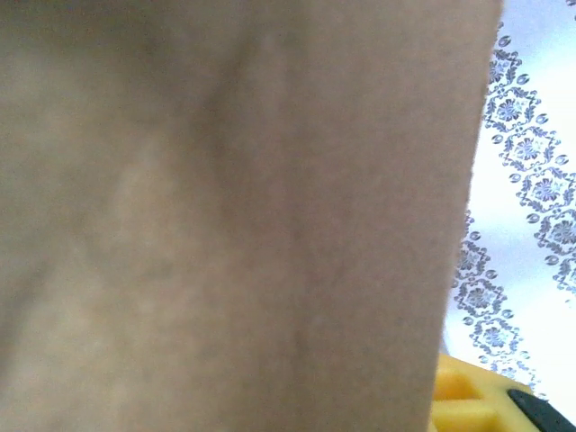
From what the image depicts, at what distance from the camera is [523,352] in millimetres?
496

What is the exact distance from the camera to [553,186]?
18.12 inches

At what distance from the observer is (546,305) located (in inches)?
18.70

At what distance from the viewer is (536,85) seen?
46.3 cm

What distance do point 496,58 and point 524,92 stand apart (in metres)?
0.06

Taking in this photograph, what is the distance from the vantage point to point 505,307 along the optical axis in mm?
507

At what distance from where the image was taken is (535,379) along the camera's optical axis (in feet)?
1.60

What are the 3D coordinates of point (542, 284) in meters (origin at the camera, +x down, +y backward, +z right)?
(0.088, -0.476, 0.345)

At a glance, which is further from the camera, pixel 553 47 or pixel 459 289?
pixel 459 289

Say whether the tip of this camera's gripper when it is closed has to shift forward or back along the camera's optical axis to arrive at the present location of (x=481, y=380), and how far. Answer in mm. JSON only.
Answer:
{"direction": "back", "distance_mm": 27}

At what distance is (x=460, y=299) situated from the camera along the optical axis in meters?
0.55

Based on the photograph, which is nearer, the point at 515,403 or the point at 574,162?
the point at 515,403

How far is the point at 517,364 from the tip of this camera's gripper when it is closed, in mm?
551

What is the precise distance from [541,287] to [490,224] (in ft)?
0.34

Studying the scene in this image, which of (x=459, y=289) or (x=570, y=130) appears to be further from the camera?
(x=459, y=289)

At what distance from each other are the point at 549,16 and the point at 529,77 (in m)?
0.07

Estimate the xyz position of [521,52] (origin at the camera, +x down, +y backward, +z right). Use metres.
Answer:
(-0.224, -0.470, 0.313)

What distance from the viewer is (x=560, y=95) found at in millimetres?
448

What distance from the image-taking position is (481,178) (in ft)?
1.68

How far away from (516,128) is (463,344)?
32.8cm

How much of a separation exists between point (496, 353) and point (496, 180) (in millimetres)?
254

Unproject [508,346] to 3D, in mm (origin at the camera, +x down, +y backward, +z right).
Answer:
(184, -507, 320)

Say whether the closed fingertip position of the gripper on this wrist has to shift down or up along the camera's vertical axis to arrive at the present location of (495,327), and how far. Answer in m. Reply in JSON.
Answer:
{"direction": "down", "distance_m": 0.123}

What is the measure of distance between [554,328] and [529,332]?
31 mm

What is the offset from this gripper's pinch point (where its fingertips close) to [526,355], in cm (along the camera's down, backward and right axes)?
(15.6, -40.1, 33.5)

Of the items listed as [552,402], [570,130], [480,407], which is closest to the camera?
[480,407]

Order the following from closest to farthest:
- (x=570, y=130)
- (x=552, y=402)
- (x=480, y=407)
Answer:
(x=480, y=407), (x=570, y=130), (x=552, y=402)
